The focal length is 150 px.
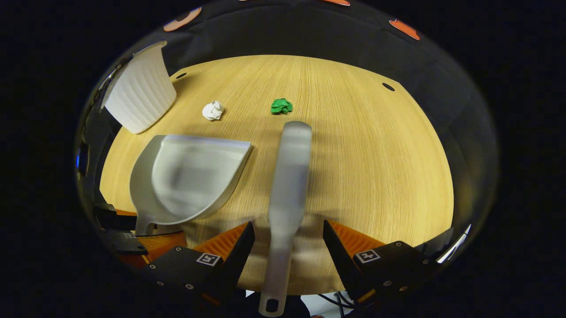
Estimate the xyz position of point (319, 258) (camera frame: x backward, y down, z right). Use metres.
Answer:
(-0.130, 0.132, 0.043)

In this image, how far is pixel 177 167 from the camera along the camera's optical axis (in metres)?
0.179

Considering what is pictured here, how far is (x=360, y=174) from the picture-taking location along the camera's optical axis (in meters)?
0.182

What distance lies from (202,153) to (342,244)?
0.218 m

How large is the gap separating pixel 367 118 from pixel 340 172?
0.158 metres

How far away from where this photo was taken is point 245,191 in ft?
0.558

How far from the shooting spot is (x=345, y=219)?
154 mm

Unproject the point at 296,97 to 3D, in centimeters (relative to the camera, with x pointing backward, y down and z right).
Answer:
(-25.7, -14.8, 2.6)

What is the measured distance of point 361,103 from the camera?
0.260m

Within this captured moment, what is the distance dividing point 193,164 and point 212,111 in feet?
0.358

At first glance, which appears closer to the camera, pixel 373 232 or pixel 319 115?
pixel 373 232

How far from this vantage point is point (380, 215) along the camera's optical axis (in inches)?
6.04

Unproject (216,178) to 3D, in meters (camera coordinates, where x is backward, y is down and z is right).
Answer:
(-0.175, 0.024, -0.091)

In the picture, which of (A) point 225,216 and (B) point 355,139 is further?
(B) point 355,139

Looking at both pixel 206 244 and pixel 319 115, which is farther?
pixel 319 115

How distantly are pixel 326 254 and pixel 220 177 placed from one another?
178 mm

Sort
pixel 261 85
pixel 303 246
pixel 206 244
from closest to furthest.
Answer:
pixel 206 244 < pixel 303 246 < pixel 261 85

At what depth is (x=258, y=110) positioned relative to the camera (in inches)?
9.39

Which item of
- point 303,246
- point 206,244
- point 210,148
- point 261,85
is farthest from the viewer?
point 261,85

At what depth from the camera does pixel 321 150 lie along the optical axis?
0.652ft

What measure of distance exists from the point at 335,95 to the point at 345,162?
7.38 inches

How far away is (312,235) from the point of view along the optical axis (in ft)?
0.477

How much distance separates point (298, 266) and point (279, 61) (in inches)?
23.18
